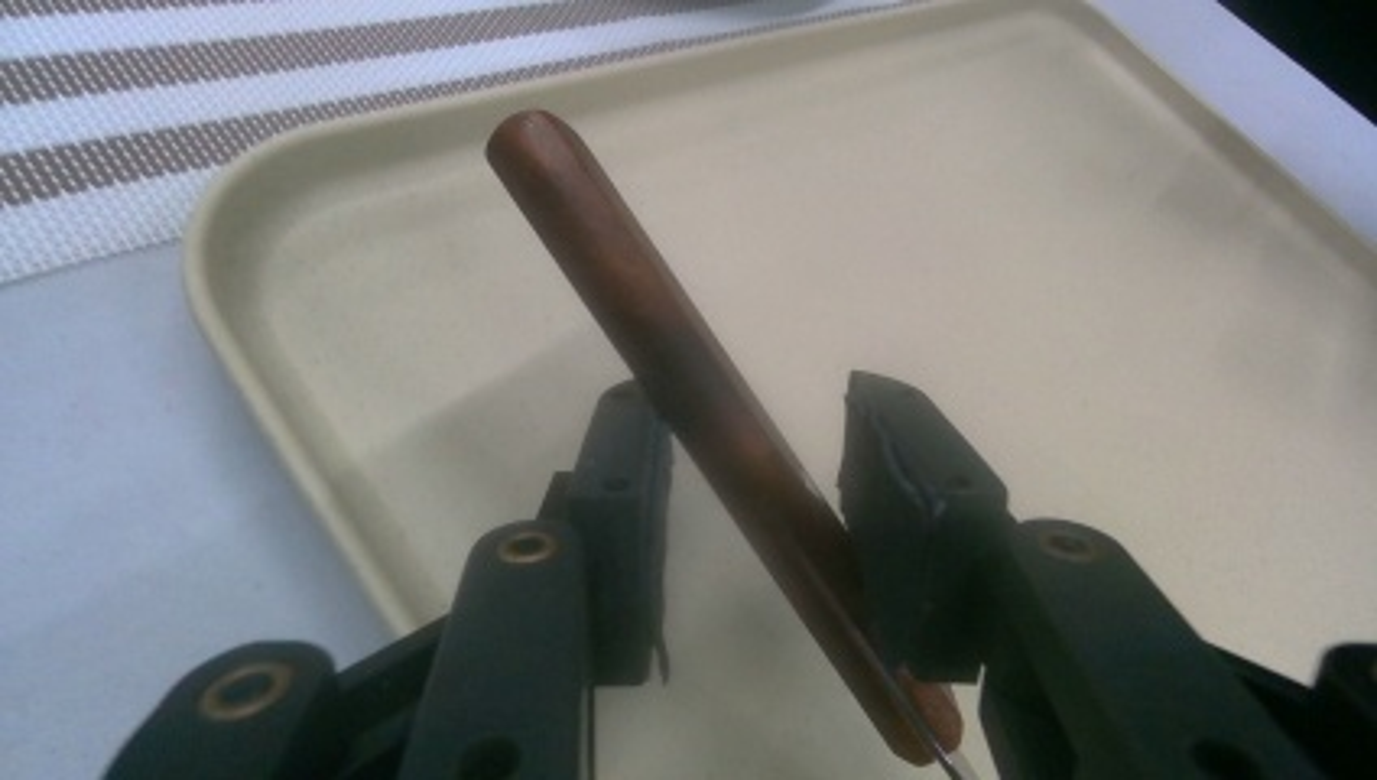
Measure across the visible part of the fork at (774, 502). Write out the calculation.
True size ≈ 9.1 cm
Edges: (513, 119), (937, 742)
Size in pixels = √((937 - 513)² + (742 - 119)²) = 754 px
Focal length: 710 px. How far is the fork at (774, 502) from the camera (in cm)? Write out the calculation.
Depth = focal length × true size / size in pixels = 710 × 9.1 / 754 = 8.6 cm
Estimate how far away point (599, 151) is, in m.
0.168
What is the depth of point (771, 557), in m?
0.089
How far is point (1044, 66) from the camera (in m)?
0.291
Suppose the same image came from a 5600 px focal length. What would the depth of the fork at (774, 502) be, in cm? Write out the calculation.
Depth = focal length × true size / size in pixels = 5600 × 9.1 / 754 = 67.6 cm
